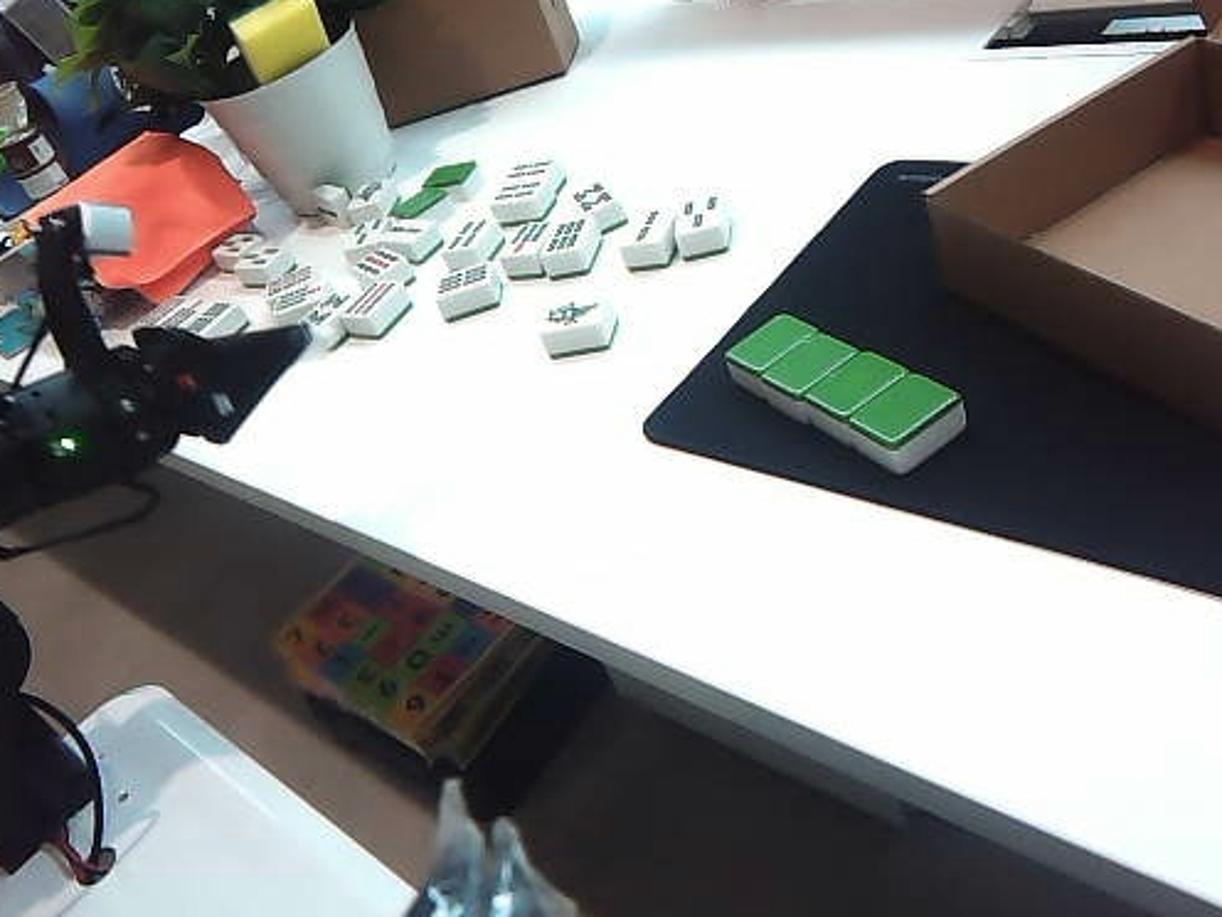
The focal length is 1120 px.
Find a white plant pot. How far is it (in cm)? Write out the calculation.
Position in the image: (314, 129)
Edge pixels: (253, 161), (378, 97)
Apparent size = √((378 − 253)² + (161 − 97)²) = 140 px
Physical size ≈ 13.4 cm
Distance = focal length × physical size / apparent size = 1120 × 13.4 / 140 = 107.2 cm
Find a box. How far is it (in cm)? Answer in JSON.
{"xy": [471, 28], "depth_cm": 112.9}
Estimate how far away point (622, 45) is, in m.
1.143
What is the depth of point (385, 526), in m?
0.657
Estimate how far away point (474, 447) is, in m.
0.686
